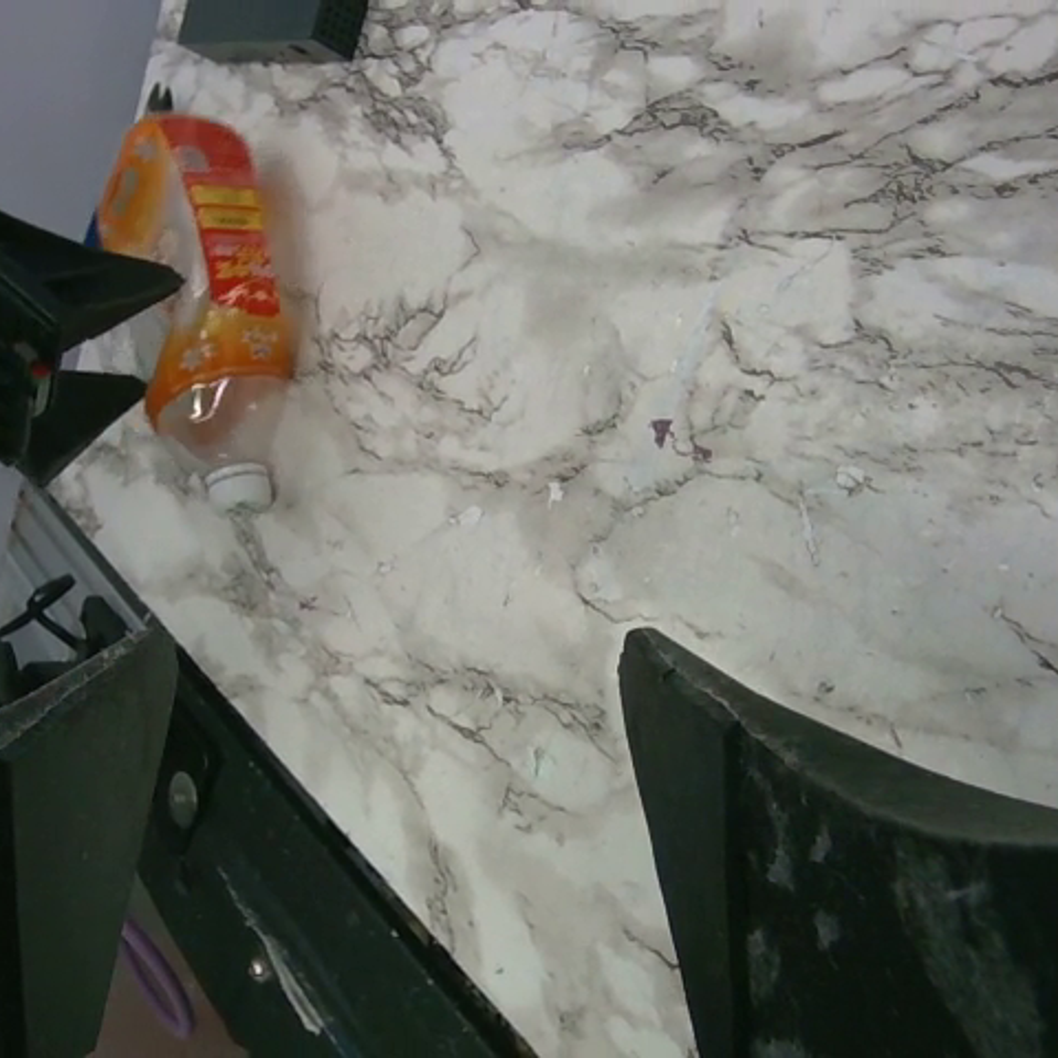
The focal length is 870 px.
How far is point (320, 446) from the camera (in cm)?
41.4
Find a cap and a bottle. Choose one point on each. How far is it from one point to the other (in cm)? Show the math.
Cap: at (236, 490), depth ≈ 43.9 cm
Bottle: at (184, 203), depth ≈ 41.4 cm
Gap across the image ≈ 13.8 cm
Depth gap = 43.9 - 41.4 = 2.5 cm
Total distance = √(gap across the image² + depth gap²) = √(13.8² + 2.5²) = 14.0 cm
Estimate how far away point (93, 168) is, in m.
0.66
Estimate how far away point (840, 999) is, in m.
0.07
